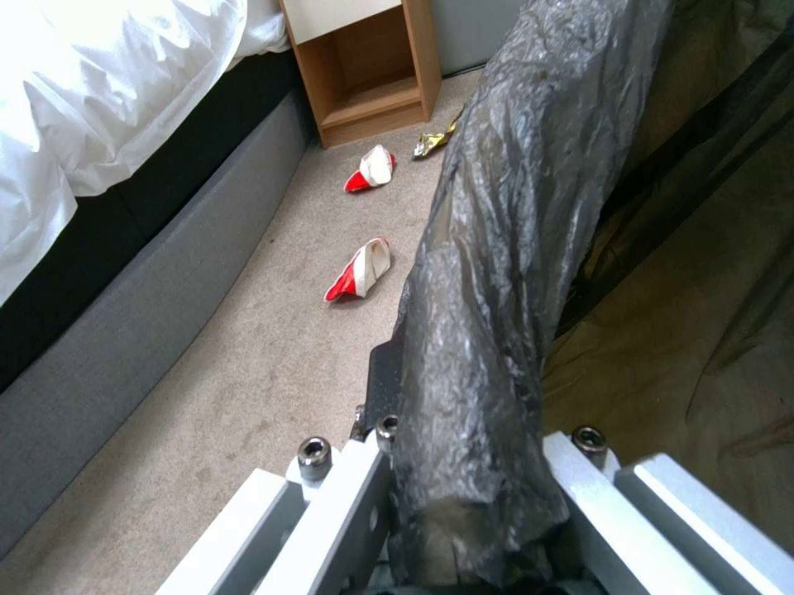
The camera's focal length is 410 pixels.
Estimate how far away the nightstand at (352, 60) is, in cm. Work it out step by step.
True span ≈ 41.6 cm
Edge pixels: (301, 74), (435, 39)
Span in the image = √((435 - 301)² + (74 - 39)²) = 138 px
Depth = focal length · true span / span in the image = 410 · 41.6 / 138 = 123.6 cm
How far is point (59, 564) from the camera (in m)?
0.561
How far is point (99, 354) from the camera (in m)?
0.668
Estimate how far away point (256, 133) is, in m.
0.990
